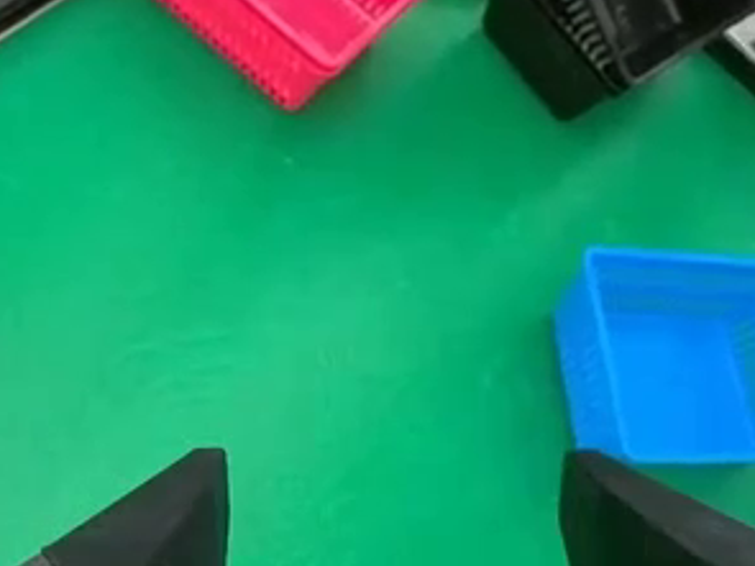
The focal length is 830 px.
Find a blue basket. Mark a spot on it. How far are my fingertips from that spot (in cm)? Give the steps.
Where the fingertips would meet: at (398, 493), depth ≈ 11.0 cm
Blue basket: at (699, 370), depth ≈ 48.9 cm
Forward = object depth − fingertip depth = 48.9 − 11.0 = 37.9 cm
Right of the fingertips ≈ 21.4 cm
Down from the fingertips ≈ -0.6 cm
Straight-line distance = √(forward² + right² + down²) = √(37.9² + 21.4² + (-0.6)²) = 43.5 cm
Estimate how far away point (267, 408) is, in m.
0.40
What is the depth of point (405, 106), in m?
0.49
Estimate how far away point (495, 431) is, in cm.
43.4
